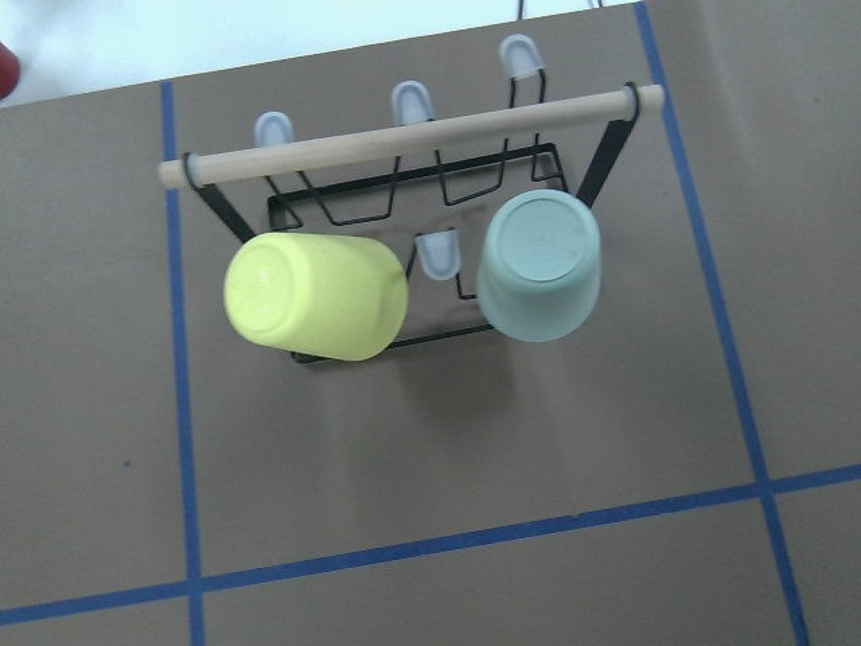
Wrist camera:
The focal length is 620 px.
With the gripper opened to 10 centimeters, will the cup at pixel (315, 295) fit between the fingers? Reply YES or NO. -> YES
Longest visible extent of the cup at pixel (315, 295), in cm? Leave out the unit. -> 10.4
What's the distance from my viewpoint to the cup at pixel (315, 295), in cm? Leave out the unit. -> 31.2
